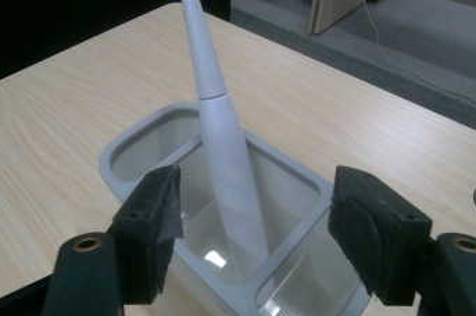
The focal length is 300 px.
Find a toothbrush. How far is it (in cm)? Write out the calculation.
Pixel: (221, 130)
Edges: (203, 141), (243, 132)
Span in the image = sqrt((243 - 203)^2 + (141 - 132)^2) = 41 px
Real span: about 2.2 cm
Depth = focal length * real span / span in the image = 300 * 2.2 / 41 = 16.1 cm
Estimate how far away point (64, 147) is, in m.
0.325
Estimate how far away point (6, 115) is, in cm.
36.2
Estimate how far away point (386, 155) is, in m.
0.300
